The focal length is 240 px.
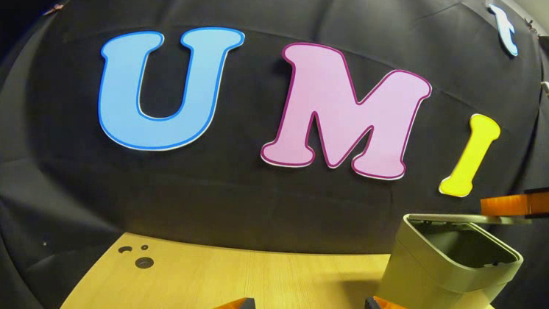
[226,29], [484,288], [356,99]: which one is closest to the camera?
[484,288]

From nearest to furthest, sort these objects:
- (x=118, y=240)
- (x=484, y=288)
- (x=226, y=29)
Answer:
(x=484, y=288)
(x=226, y=29)
(x=118, y=240)

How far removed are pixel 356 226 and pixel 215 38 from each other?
64.0 centimetres

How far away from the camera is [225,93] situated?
0.458 metres

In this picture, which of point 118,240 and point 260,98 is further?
point 118,240

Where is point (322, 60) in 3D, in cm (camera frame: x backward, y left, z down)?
(-45.2, -9.1, -22.6)

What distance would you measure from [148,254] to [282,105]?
56.8 cm

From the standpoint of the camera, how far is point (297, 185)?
549mm

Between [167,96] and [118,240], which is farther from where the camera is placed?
[118,240]

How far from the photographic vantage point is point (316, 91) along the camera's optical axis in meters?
0.474

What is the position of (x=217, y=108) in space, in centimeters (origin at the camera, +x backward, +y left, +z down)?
(-46.5, 11.7, -10.9)

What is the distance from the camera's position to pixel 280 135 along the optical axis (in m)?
0.497

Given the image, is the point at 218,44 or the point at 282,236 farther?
the point at 282,236

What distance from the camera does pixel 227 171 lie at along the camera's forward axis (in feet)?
1.709

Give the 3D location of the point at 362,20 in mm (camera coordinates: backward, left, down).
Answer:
(-434, -178, -360)

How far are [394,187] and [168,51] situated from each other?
652 mm

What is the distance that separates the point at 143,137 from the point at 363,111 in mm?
480

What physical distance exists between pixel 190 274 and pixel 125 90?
51.2 centimetres

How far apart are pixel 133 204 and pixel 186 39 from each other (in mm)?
470

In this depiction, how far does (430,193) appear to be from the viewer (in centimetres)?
57.3

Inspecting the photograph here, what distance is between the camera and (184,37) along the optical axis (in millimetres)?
400

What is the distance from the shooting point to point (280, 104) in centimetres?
48.1

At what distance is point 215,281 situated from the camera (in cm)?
48.6
